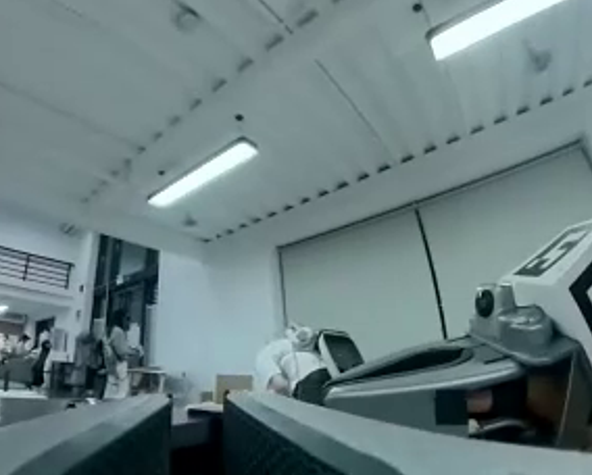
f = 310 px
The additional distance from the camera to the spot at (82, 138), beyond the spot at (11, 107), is 0.5 m.
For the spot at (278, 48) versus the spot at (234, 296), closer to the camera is the spot at (278, 48).
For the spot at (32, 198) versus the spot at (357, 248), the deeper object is the spot at (357, 248).
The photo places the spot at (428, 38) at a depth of 1.5 m.
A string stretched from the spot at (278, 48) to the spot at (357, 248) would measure 2.4 m.
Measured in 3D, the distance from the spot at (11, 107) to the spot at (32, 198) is 1.2 m.
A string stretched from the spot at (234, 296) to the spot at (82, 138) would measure 2.7 m.
